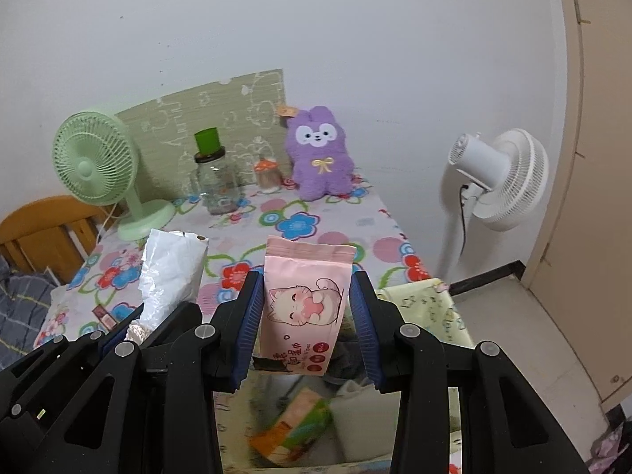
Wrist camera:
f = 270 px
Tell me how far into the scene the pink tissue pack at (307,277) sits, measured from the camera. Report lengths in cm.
Estimated at 11.8 centimeters.

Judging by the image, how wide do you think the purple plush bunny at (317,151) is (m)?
Best guess: 0.121 meters.

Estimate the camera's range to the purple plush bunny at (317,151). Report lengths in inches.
Depth: 22.6 inches.

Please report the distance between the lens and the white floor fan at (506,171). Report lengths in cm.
Somewhere near 54.9 centimeters.

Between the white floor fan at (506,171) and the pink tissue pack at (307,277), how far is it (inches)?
Close to 26.6 inches.

